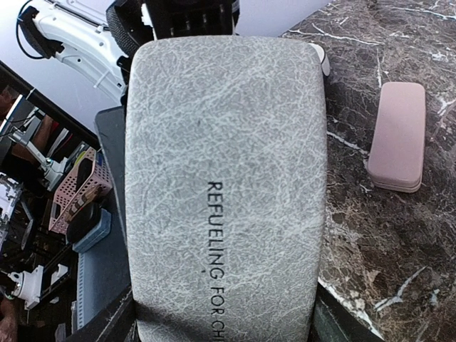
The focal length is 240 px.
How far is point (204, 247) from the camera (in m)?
0.077
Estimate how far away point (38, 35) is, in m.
0.254
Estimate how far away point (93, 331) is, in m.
0.061
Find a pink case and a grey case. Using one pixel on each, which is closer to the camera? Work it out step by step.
Pink case: at (395, 164), depth: about 23.4 cm
Grey case: at (225, 149), depth: about 7.5 cm
Compare the depths: 7.5 < 23.4
Closer to the camera: grey case
